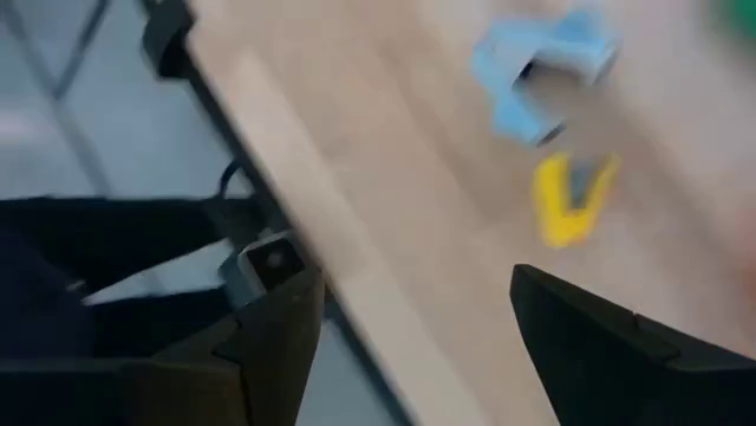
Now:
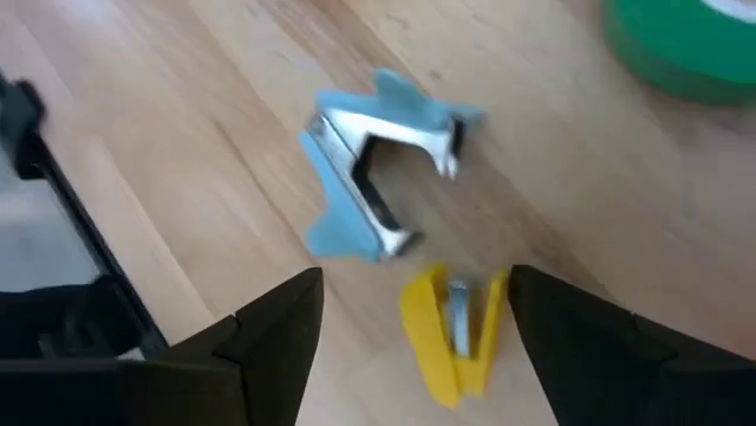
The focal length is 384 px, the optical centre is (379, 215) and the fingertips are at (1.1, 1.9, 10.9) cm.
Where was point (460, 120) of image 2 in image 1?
[617, 49]
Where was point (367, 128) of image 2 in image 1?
[539, 46]
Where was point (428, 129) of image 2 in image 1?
[596, 51]
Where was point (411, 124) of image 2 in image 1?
[581, 43]
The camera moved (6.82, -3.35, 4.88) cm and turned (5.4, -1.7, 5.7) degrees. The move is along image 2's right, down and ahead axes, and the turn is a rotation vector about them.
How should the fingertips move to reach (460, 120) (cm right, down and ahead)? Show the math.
In image 1: (617, 49)
Lens distortion: small
With the camera's turn undone = (617, 49) rotated by (-5.4, 1.7, -5.7) degrees = (608, 65)
Disparity in x = 608 − 460 = 148 px
Pixels from centre = 608 − 379 = 229 px
Depth = (focal length × move right − pixels from centre × move ahead) / disparity = (384 × 6.82 − 229 × 4.88) / 148 = (2618.88 − 1117.52) / 148 = 1501.36 / 148 = 10.1 cm
Right of the camera = (x − centre x) × depth / focal length = (460 − 379) × 10.1 / 384 = 2.1 cm
Down from the camera = (y − centre y) × depth / focal length = (120 − 215) × 10.1 / 384 = -2.5 cm
From the fingertips = (right, down, depth) − fingertips = (2.1, -2.5, 10.1) − (1.1, 1.9, 10.9) = (1.0, -4.4, -0.8) cm
Between the fingers? no
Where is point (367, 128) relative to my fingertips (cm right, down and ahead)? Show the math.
In image 1: (539, 46)
Lens distortion: small
With the camera's turn undone = (539, 46) rotated by (-5.4, 1.7, -5.7) degrees = (531, 71)
Disparity in x = 531 − 367 = 164 px
Pixels from centre = 531 − 379 = 152 px
Depth = (focal length × move right − pixels from centre × move ahead) / disparity = (384 × 6.82 − 152 × 4.88) / 164 = (2618.88 − 741.76) / 164 = 1877.12 / 164 = 11.4 cm
Right of the camera = (x − centre x) × depth / focal length = (367 − 379) × 11.4 / 384 = -0.4 cm
Down from the camera = (y − centre y) × depth / focal length = (128 − 215) × 11.4 / 384 = -2.6 cm
From the fingertips = (right, down, depth) − fingertips = (-0.4, -2.6, 11.4) − (1.1, 1.9, 10.9) = (-1.5, -4.5, 0.5) cm
Between the fingers? no
